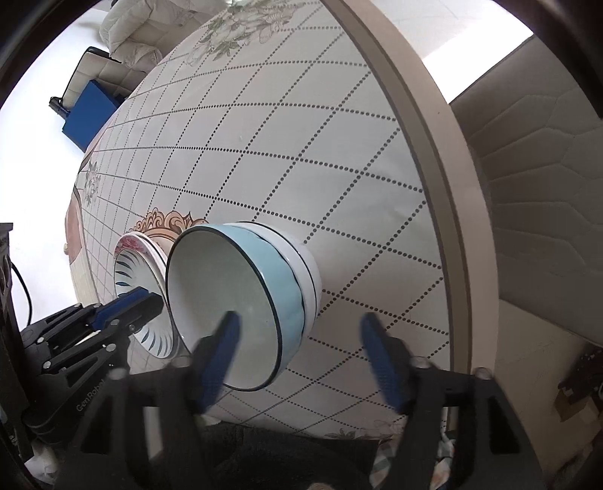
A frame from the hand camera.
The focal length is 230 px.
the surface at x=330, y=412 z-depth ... 24.3cm
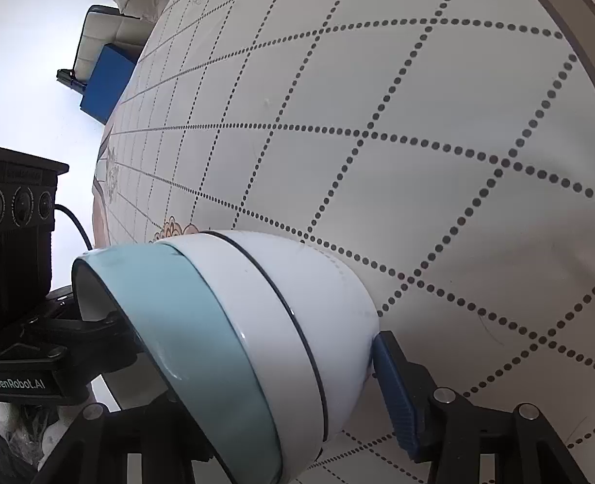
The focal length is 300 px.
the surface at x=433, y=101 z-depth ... 9.9cm
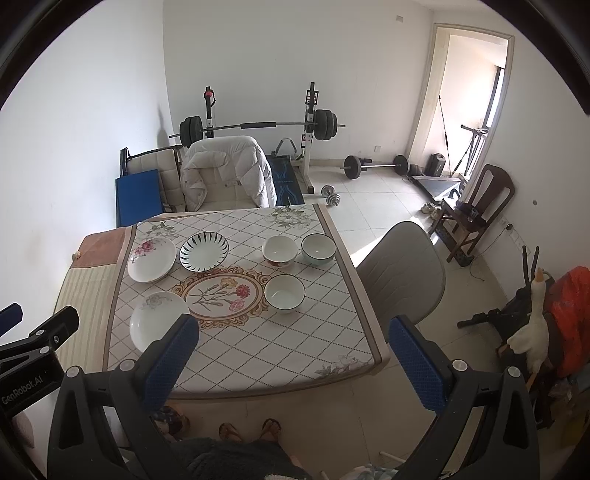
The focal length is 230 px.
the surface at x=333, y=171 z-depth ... 262.6cm
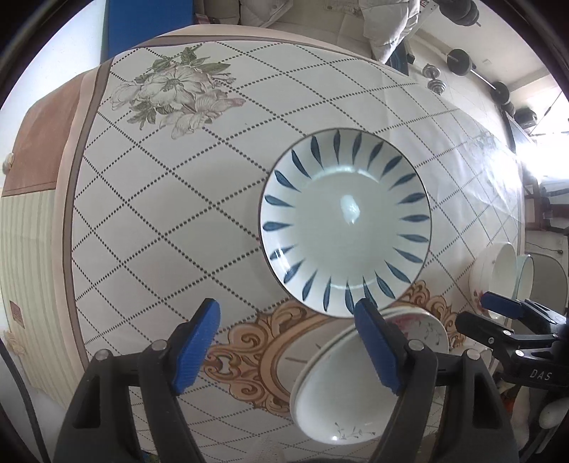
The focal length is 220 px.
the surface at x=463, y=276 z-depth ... 26.2cm
